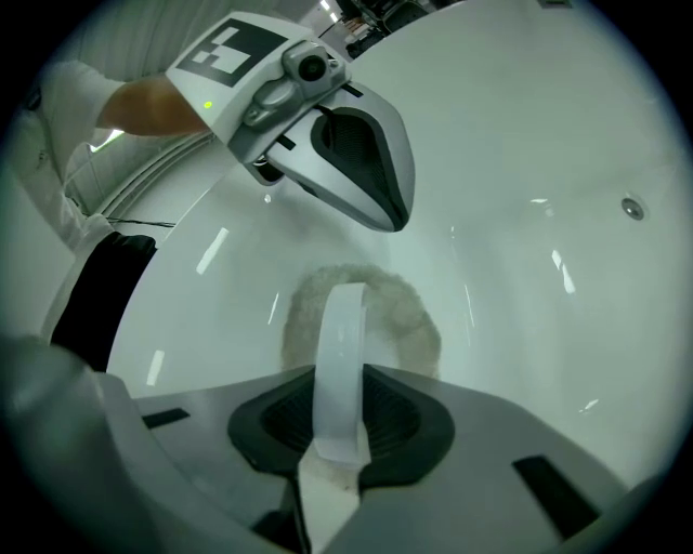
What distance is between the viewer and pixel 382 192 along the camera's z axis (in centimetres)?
9.9

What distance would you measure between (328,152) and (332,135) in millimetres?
24

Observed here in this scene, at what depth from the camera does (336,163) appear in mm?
87

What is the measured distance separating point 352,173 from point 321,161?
0.067 ft

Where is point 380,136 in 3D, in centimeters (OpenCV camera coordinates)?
(2.1, -9.0, 8.1)

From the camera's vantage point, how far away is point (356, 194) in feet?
0.303

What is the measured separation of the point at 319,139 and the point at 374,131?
34 mm

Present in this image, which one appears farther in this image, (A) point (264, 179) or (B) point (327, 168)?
(A) point (264, 179)

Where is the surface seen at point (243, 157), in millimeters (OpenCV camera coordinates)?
(-68, -82, 81)

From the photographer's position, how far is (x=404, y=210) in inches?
3.95

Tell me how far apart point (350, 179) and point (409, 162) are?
0.043 metres

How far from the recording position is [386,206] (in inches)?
3.84

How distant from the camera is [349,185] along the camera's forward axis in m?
0.090

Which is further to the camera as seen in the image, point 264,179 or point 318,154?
point 264,179

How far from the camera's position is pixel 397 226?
0.106 meters

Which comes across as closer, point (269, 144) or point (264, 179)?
point (269, 144)

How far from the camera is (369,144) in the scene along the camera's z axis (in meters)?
0.091
